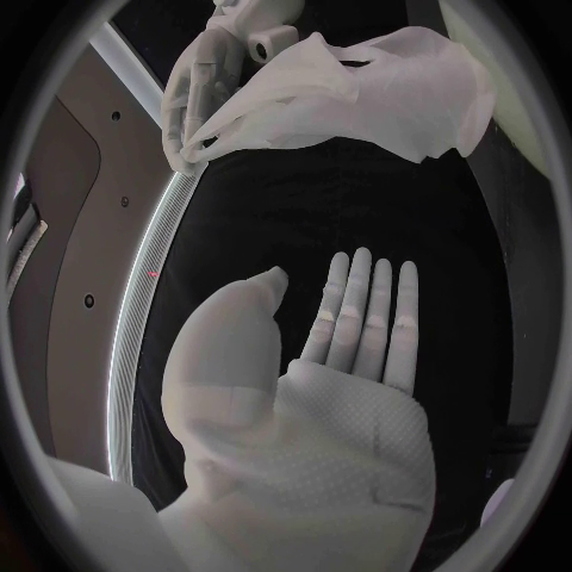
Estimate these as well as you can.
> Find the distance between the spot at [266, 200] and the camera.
roughly 77.9 cm
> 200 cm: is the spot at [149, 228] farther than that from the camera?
nope
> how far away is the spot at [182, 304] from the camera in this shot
roughly 84.6 cm
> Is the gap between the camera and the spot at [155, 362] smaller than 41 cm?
nope
